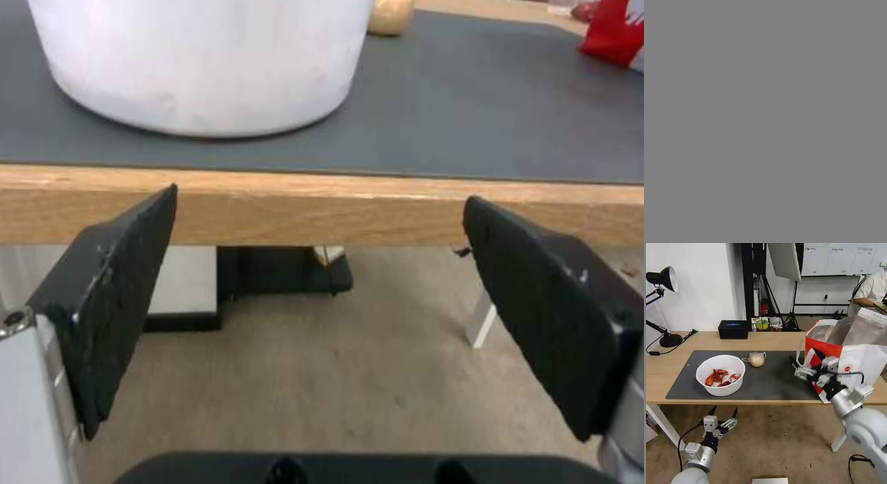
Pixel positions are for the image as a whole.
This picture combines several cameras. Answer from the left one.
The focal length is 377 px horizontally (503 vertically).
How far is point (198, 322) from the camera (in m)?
1.11
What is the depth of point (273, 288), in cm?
120.3
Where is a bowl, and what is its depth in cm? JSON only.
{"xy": [206, 31], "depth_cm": 17.3}
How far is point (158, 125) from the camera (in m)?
0.19
